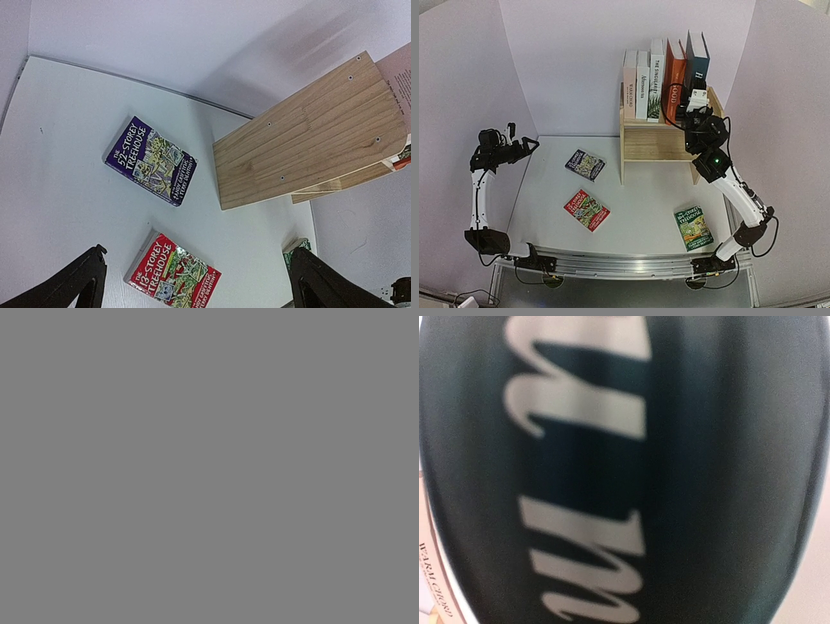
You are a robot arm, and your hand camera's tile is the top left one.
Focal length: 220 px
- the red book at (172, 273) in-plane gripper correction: Left: 6.0 cm, down: 32.6 cm
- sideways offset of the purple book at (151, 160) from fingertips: Left: 11.1 cm
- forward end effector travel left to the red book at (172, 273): 19.9 cm
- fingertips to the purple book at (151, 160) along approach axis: 36.5 cm
